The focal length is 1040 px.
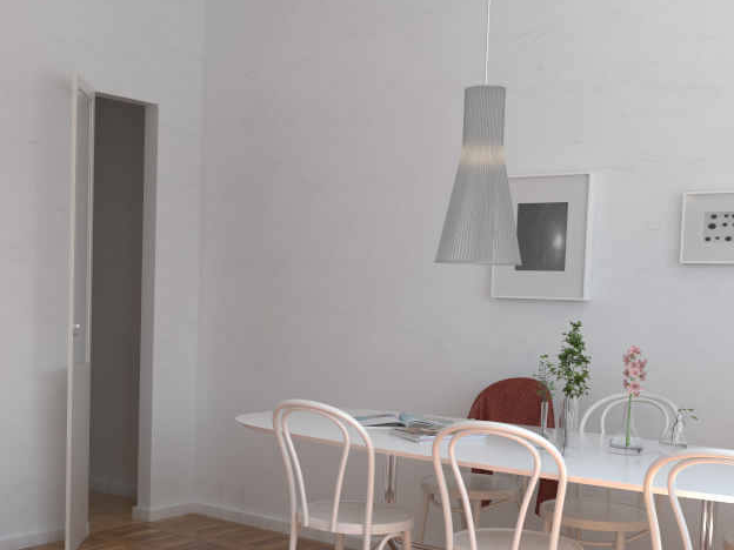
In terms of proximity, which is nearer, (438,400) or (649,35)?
(649,35)

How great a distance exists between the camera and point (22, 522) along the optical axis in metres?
4.75

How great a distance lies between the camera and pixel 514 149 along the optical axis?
463cm

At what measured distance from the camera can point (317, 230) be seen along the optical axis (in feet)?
17.2

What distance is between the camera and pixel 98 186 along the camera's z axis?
6.21m

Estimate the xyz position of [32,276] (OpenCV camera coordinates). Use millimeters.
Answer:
(-1567, 5, 4798)

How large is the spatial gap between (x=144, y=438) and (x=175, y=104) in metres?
1.79

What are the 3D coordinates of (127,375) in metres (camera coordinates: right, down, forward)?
(-1.41, 0.59, 6.03)

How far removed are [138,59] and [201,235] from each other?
0.99 m

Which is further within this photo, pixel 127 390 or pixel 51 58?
pixel 127 390

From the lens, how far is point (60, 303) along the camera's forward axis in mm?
4931

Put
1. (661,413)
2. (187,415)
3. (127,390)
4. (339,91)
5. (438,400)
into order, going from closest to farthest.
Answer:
(661,413)
(438,400)
(339,91)
(187,415)
(127,390)

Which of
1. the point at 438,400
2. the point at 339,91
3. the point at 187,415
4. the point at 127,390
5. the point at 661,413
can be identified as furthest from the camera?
the point at 127,390

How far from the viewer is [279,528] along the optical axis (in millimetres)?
5310

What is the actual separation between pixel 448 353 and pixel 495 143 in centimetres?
147

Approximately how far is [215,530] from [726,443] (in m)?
2.55

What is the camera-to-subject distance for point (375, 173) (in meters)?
5.05

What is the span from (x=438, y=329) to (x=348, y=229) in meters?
0.70

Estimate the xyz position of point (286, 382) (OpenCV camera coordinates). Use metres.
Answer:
(-0.41, 0.55, 5.33)

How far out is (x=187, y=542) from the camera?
16.4 ft

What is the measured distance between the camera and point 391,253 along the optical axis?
4.99m

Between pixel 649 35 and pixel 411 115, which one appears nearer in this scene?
pixel 649 35

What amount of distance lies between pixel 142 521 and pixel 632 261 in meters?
2.85
